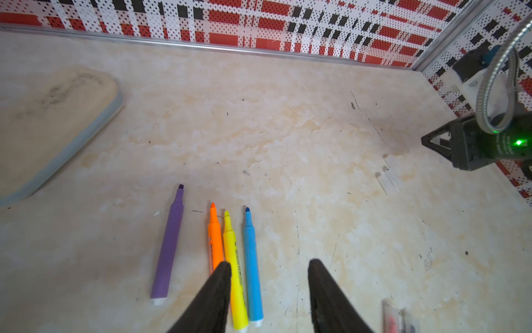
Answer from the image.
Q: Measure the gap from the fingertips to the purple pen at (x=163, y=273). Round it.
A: 0.16 m from the fingertips.
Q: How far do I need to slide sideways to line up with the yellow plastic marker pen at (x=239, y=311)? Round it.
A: 0.03 m left.
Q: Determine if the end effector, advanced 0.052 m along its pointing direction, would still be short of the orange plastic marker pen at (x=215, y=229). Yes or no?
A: yes
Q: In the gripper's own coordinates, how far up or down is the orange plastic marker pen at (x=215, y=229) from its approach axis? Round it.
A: The TCP, moving up or down in the end effector's frame to center on the orange plastic marker pen at (x=215, y=229), needs to go 0.08 m down.
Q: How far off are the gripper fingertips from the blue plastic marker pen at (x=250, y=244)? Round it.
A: Around 0.15 m to the blue plastic marker pen at (x=250, y=244).
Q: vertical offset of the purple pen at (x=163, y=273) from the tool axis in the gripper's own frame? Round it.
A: In gripper coordinates, the vertical correction needed to align with the purple pen at (x=163, y=273) is 0.09 m down.
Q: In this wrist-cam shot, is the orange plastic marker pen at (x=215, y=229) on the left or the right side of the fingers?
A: Should be left.
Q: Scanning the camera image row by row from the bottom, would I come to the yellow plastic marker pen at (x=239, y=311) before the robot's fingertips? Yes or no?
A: Yes.
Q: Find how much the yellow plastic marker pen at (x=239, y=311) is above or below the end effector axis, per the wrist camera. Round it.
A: 0.13 m down.
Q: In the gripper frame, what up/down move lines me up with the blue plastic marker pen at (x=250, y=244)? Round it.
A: The gripper's vertical error to the blue plastic marker pen at (x=250, y=244), expressed in its own frame, is 0.10 m down.
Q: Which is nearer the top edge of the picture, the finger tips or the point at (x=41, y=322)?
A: The finger tips are nearer the top of the picture than the point at (x=41, y=322).
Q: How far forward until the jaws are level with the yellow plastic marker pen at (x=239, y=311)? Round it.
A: Approximately 0.05 m.
